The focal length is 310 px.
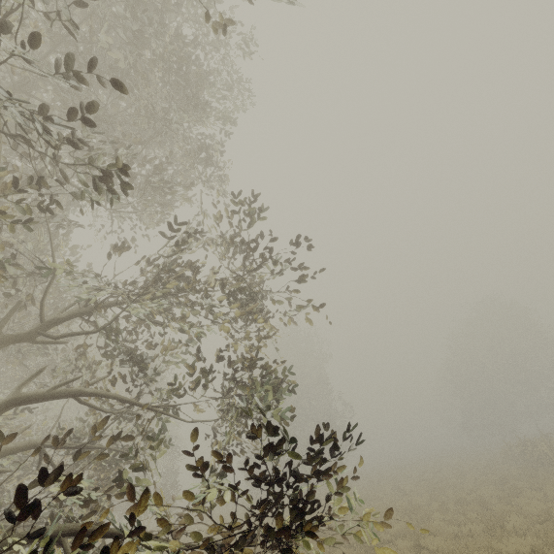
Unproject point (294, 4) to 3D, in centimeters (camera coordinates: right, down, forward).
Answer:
(20, -328, 391)

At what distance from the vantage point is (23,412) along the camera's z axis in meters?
7.49

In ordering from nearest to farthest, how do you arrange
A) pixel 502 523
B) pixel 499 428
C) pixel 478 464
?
pixel 502 523 < pixel 478 464 < pixel 499 428

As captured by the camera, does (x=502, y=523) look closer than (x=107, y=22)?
No

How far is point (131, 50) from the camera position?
713cm

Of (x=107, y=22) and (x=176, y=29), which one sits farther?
(x=176, y=29)

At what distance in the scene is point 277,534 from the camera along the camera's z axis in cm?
317

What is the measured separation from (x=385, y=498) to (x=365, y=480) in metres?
9.45

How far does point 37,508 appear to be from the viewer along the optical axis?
2.06 m

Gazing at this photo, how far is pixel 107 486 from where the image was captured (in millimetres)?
7724

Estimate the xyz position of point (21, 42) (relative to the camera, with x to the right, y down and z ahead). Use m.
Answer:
(-2.34, -2.14, 2.88)

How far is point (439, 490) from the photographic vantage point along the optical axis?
673 inches

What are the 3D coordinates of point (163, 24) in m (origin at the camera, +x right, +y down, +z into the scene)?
(-2.62, -5.76, 7.32)

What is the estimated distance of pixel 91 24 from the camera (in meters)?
6.31

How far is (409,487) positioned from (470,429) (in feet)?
93.1

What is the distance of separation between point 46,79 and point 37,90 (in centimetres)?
97

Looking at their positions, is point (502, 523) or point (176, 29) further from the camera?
point (502, 523)

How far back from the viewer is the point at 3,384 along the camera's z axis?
11740mm

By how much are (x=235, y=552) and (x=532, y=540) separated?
9299 mm

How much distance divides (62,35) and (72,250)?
4.99 metres

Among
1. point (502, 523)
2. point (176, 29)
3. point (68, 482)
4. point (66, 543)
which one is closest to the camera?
point (68, 482)
